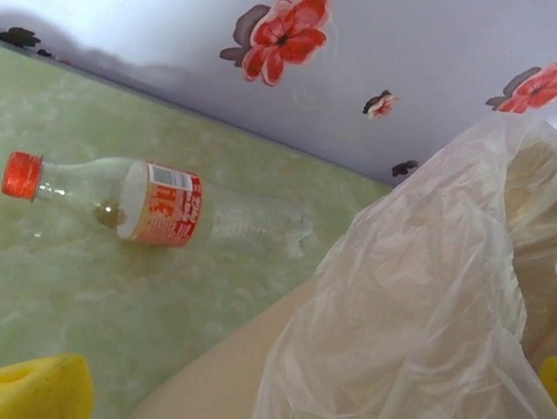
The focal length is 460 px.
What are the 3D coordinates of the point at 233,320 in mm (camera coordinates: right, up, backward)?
(-37, -95, -397)

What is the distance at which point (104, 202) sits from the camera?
14.06 inches

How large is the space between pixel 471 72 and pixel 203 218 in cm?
35.0

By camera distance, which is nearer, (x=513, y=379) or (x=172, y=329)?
(x=513, y=379)

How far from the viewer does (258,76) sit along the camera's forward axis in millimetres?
488

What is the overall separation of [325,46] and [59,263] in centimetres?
31.5

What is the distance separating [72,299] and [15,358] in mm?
50

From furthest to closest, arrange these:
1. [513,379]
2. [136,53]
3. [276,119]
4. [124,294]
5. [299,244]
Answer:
[276,119]
[299,244]
[136,53]
[124,294]
[513,379]

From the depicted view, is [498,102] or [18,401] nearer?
[18,401]

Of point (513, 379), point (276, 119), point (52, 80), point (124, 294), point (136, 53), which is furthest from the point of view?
point (276, 119)

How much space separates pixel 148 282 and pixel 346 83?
301 millimetres

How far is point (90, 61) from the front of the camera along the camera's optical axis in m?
0.45

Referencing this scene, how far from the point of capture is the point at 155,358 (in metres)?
0.34

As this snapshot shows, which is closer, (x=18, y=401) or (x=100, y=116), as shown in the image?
(x=18, y=401)

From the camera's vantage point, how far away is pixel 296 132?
1.862ft

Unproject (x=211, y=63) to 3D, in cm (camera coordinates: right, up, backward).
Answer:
(-6.7, 14.6, -46.6)

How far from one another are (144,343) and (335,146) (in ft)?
1.17

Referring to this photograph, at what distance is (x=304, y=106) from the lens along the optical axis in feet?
1.75

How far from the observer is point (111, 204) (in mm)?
359

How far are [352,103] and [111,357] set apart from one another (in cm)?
37.1

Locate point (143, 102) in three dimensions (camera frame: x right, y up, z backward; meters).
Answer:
(-0.131, 0.104, -0.455)

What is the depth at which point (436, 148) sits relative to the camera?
631 millimetres

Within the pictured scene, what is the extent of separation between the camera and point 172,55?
453 mm
